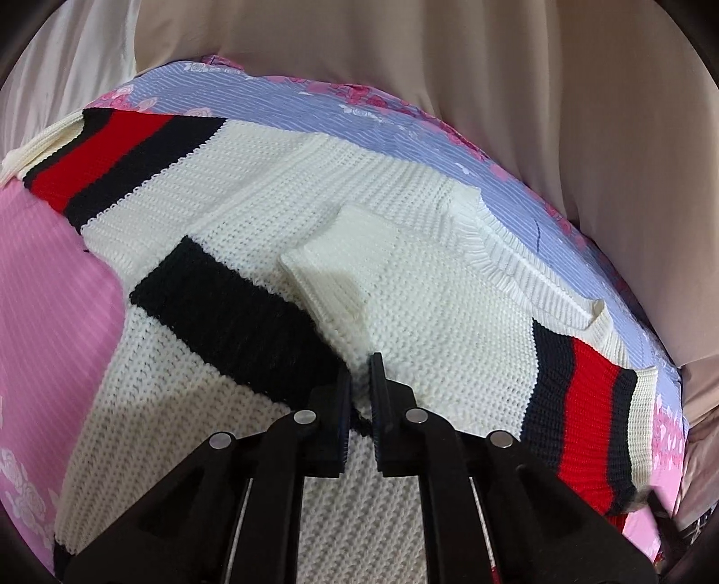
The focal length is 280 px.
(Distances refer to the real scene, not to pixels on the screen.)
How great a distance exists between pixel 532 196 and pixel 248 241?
0.404m

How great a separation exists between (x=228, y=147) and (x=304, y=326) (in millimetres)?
148

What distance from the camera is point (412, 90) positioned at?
1.123 feet

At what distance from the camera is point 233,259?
0.127m

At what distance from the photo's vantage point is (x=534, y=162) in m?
0.318

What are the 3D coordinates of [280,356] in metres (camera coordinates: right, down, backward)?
(-0.033, 0.027, -0.114)

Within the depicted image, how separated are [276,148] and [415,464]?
0.205 m

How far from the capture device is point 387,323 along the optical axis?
0.432ft

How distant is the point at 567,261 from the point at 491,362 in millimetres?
224

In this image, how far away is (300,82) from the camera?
313 mm

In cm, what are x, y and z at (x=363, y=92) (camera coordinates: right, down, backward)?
(0.8, -31.1, -34.8)

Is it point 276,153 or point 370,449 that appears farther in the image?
point 276,153

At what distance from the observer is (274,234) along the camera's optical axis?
142 millimetres

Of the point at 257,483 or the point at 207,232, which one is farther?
the point at 207,232

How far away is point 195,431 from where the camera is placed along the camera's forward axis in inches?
3.49

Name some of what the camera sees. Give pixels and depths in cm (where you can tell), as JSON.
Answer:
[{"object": "pink bedspread", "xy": [45, 270]}, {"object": "white knit sweater", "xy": [405, 252], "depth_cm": 16.0}]

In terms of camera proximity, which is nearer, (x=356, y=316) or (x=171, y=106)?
(x=356, y=316)

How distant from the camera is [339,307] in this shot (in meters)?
0.127
